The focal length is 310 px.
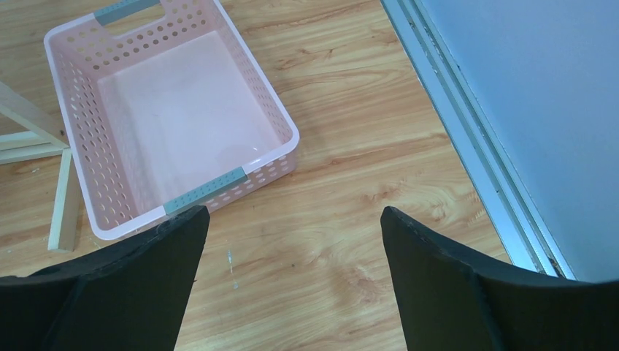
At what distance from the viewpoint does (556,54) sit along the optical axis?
325 millimetres

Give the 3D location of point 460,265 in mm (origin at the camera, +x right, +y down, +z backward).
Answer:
(39, 23, -79)

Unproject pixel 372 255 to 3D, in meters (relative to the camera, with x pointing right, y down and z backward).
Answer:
(0.072, 0.089, -0.341)

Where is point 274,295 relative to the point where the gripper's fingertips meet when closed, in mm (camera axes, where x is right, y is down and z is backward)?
(-28, 108, -181)

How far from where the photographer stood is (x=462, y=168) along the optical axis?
0.37 m

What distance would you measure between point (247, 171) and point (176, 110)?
0.20m

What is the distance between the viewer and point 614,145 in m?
0.29

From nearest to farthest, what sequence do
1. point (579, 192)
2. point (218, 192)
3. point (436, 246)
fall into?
point (436, 246) → point (218, 192) → point (579, 192)

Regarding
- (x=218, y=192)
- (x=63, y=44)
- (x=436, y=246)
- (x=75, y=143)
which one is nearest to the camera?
(x=436, y=246)

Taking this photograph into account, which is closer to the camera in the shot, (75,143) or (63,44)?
(75,143)

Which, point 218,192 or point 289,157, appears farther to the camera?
point 289,157

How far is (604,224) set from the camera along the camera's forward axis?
0.32 meters

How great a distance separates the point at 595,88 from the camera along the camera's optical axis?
296 millimetres

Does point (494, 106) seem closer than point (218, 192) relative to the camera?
No

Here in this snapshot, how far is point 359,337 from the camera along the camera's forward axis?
0.31m

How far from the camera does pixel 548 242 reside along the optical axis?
37.7 centimetres

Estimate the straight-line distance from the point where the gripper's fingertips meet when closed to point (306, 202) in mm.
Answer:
219

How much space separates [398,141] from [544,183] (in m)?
0.18

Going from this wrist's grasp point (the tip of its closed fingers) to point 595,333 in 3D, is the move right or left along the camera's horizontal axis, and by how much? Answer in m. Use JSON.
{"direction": "right", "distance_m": 0.047}

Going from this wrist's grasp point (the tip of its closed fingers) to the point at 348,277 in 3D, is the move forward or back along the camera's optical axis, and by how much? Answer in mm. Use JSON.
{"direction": "forward", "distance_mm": 184}

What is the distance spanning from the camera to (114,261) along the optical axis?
0.270 ft

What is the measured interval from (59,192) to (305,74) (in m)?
0.34

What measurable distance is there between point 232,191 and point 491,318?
30.1 centimetres

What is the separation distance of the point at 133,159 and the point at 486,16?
495 millimetres

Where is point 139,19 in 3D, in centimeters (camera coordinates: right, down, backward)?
(-26.6, -24.6, -49.6)

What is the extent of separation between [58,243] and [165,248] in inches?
12.90

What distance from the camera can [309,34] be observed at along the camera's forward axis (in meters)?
0.47
